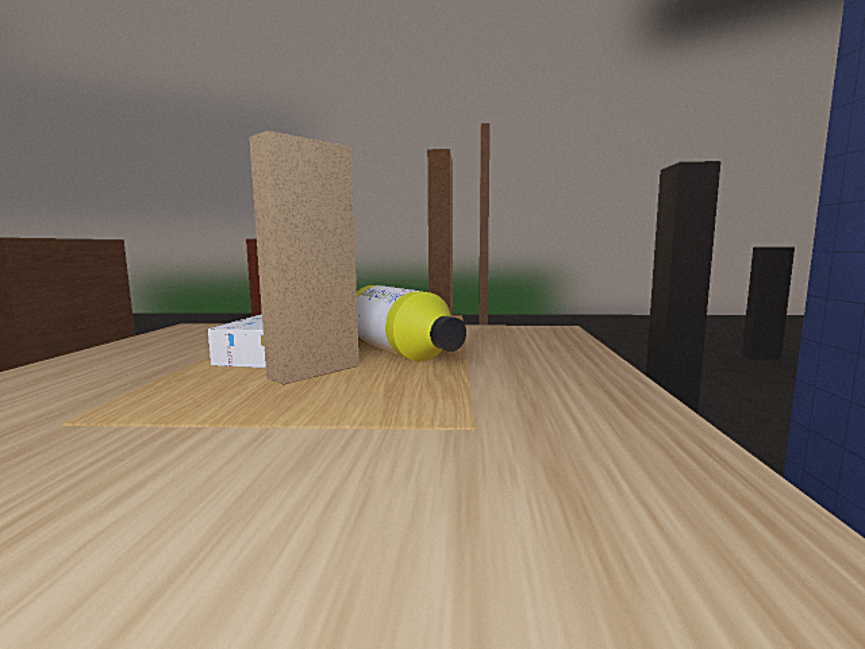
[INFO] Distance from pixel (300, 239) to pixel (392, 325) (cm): 11
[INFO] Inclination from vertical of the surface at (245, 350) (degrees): 0
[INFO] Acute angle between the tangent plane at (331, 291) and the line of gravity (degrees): 0
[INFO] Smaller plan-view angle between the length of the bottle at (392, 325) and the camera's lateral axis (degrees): 56
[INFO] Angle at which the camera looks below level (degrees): 10
